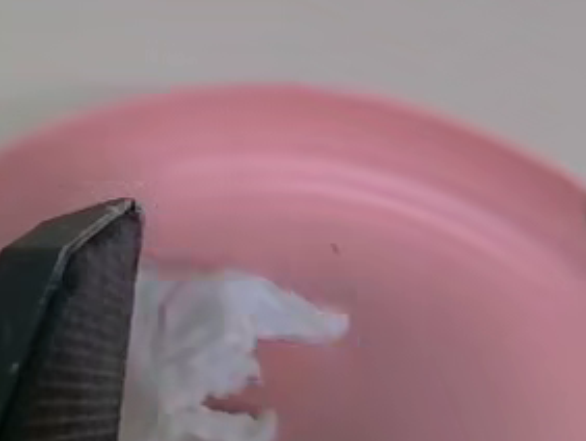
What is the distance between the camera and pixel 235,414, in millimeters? ~166 mm
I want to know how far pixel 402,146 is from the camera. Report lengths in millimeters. ~214 mm
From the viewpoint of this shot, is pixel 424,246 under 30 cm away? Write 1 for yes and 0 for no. 1
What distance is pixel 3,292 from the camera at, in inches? ~3 in
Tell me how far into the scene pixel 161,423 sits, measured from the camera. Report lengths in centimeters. ~16 cm
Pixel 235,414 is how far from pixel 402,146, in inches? ~3 in
